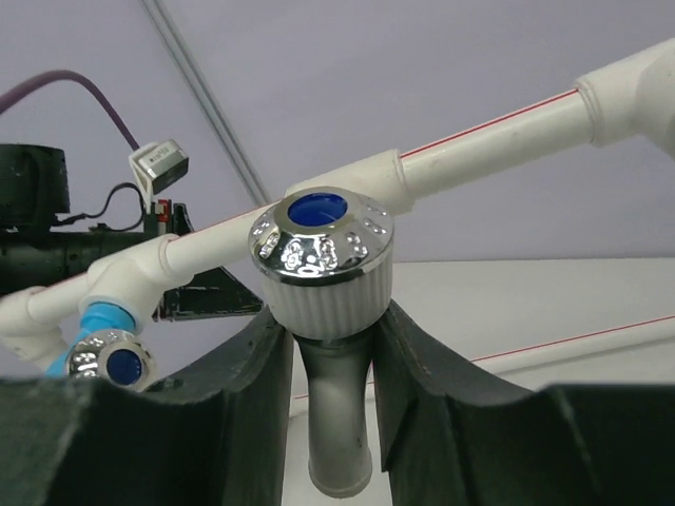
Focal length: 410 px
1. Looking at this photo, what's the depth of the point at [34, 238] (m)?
Maybe 0.32 metres.
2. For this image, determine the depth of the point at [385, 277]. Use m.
The depth is 0.11 metres.
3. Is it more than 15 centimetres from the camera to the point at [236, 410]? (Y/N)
N
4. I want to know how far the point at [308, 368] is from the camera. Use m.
It's about 0.12 metres away.
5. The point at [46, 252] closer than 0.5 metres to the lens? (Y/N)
Y
